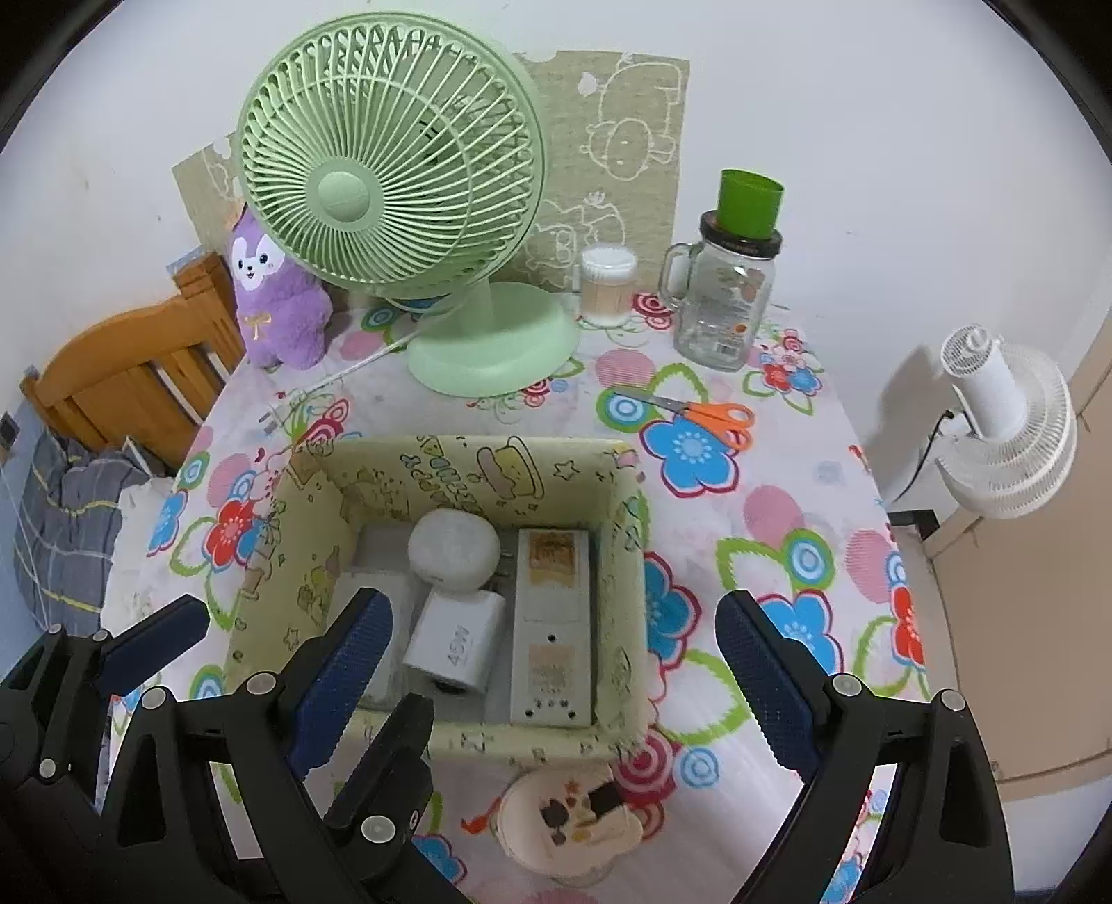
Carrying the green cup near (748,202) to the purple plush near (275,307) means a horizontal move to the left in the frame.
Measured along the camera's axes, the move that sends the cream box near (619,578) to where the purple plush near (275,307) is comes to 32.6 centimetres left, 22.6 centimetres up and 17.3 centimetres forward.
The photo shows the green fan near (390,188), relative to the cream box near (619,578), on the left.
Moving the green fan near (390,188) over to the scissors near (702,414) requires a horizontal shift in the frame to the right.
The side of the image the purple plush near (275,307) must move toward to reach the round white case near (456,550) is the right.
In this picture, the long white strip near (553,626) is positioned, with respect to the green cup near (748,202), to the left.
